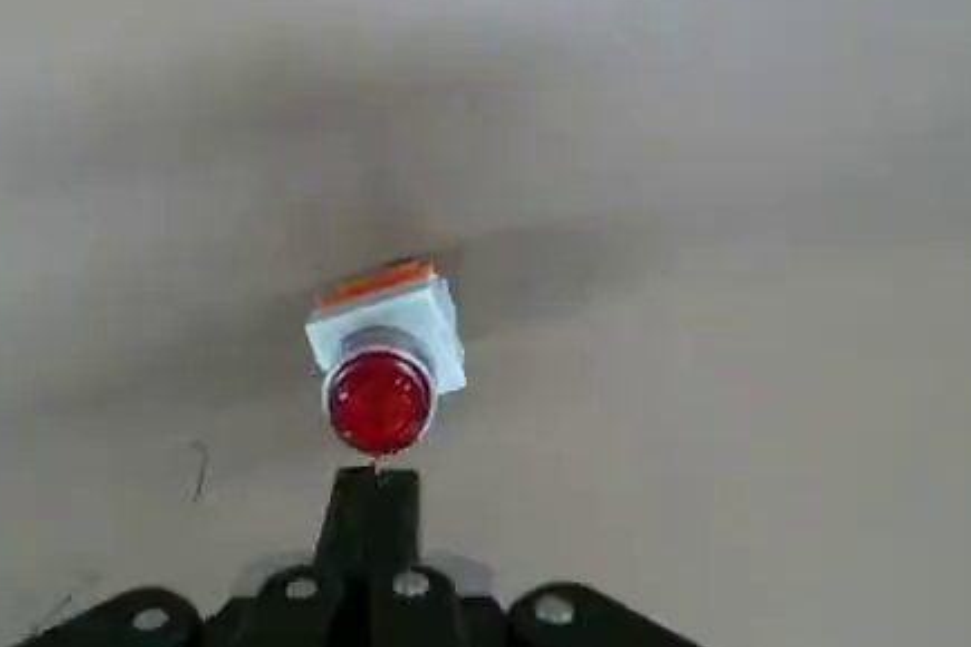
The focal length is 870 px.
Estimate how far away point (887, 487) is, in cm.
28.8
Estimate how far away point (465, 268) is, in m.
0.275
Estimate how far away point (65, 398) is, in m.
0.286
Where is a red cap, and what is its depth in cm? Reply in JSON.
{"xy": [380, 389], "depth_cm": 20.1}
